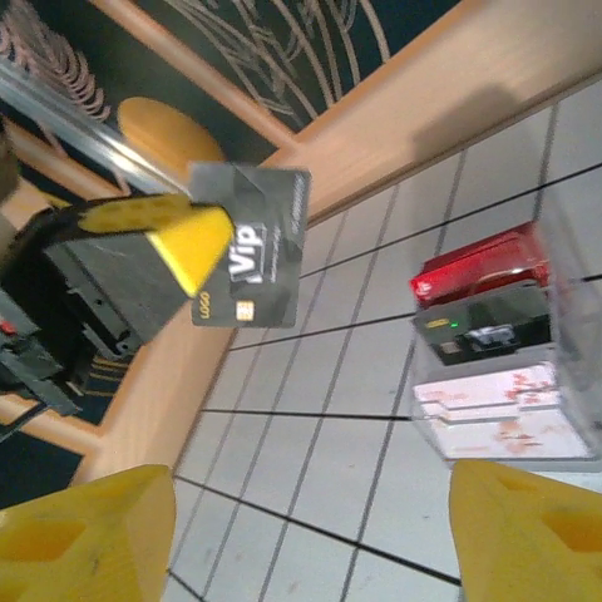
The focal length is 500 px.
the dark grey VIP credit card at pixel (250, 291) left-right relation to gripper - Left
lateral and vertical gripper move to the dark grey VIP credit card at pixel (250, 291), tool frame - 1.0 in left, 1.2 in down
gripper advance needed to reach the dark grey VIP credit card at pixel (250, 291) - 6.2 in
